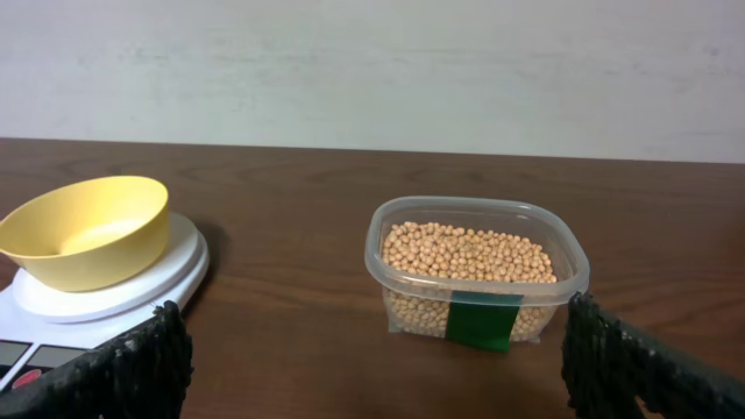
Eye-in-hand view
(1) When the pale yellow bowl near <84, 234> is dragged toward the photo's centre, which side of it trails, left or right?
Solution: Left
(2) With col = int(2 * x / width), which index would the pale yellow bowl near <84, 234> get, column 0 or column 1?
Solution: Column 0
